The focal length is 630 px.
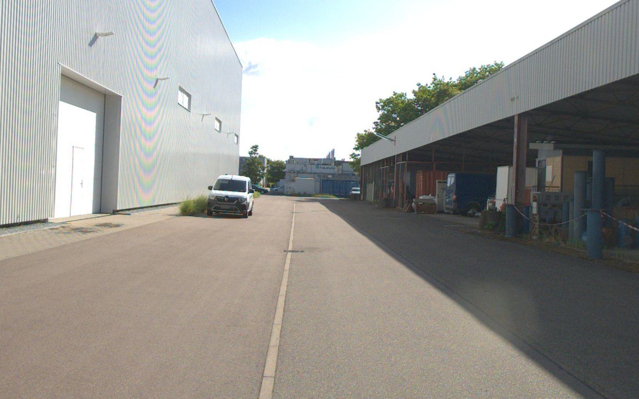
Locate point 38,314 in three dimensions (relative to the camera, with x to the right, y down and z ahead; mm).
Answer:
(-3013, 1179, 6794)

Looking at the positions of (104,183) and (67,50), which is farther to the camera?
(104,183)

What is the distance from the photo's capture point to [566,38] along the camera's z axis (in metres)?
17.5

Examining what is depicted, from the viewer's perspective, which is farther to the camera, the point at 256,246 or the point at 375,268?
the point at 256,246

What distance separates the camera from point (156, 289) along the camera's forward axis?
876 centimetres

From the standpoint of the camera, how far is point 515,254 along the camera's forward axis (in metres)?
14.6

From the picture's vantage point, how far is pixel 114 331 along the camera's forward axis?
20.6 ft

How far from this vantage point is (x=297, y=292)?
933cm

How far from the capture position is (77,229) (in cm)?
1718

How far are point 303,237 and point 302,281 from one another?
9.46 meters

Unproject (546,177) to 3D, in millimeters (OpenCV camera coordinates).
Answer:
(8572, -788, 23843)

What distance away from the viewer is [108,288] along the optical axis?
8693mm

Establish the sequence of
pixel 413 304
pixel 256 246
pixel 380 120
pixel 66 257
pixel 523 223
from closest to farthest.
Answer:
pixel 413 304 → pixel 66 257 → pixel 256 246 → pixel 523 223 → pixel 380 120

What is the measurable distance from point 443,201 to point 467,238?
20.2 meters

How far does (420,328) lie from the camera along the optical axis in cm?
693

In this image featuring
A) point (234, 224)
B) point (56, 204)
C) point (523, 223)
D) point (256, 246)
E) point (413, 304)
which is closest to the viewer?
point (413, 304)

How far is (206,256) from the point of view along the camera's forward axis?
43.4 ft

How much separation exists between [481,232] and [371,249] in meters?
6.65

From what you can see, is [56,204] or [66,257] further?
[56,204]

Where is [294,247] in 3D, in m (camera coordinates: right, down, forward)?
(-0.64, 1.21, 16.48)

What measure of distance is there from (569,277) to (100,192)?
18.6m

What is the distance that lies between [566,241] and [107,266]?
12597 mm

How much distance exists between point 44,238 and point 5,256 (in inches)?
136
